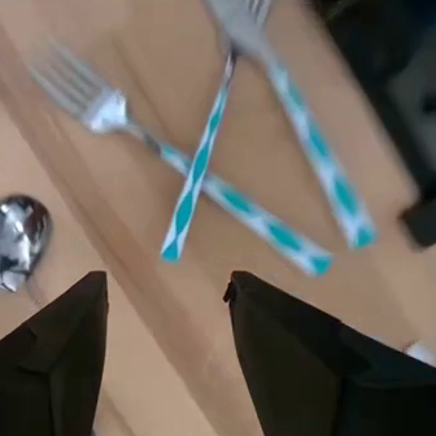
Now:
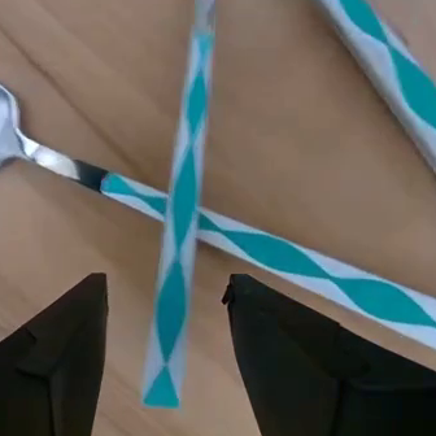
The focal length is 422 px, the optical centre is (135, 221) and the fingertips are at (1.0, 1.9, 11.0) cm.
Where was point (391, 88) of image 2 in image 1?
[302, 133]
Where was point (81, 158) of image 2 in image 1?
[151, 137]
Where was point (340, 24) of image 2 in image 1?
[285, 100]
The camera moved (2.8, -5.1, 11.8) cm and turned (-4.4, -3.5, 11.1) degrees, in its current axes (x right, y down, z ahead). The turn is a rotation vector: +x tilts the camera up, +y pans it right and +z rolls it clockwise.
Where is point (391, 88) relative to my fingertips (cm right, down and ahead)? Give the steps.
Match in image 1: (302, 133)
Lens distortion: small
With the camera's turn undone = (302, 133) rotated by (4.4, 3.5, -11.1) degrees = (312, 61)
Disparity in x = 312 − 391 = -79 px
Pixels from centre = 312 − 135 = 177 px
Depth = (focal length × move right − pixels from centre × move ahead) ÷ disparity = (422 × 2.8 − 177 × 11.8) ÷ (-79) = (1181.6 − 2088.6) ÷ (-79) = -907 ÷ (-79) = 11.5 cm
Right of the camera = (x − centre x) × depth ÷ focal length = (391 − 135) × 11.5 ÷ 422 = 7.0 cm
Down from the camera = (y − centre y) × depth ÷ focal length = (88 − 221) × 11.5 ÷ 422 = -3.6 cm
Offset = (right, down, depth) − fingertips = (7.0, -3.6, 11.5) − (1.0, 1.9, 11.0) = (6.0, -5.5, 0.5) cm
Would closing now pinch that exact spot? no
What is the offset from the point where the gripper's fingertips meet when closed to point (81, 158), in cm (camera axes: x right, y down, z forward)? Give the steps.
Match in image 1: (151, 137)
Lens distortion: small
With the camera's turn undone = (151, 137) rotated by (4.4, 3.5, -11.1) degrees = (157, 99)
Disparity in x = 157 − 81 = 76 px
Pixels from centre = 157 − 135 = 22 px
Depth = (focal length × move right − pixels from centre × move ahead) ÷ disparity = (422 × 2.8 − 22 × 11.8) ÷ 76 = (1181.6 − 259.6) ÷ 76 = 922 ÷ 76 = 12.1 cm
Right of the camera = (x − centre x) × depth ÷ focal length = (81 − 135) × 12.1 ÷ 422 = -1.5 cm
Down from the camera = (y − centre y) × depth ÷ focal length = (158 − 221) × 12.1 ÷ 422 = -1.8 cm
Offset = (right, down, depth) − fingertips = (-1.5, -1.8, 12.1) − (1.0, 1.9, 11.0) = (-2.5, -3.7, 1.1) cm
Would closing now pinch that exact spot? no
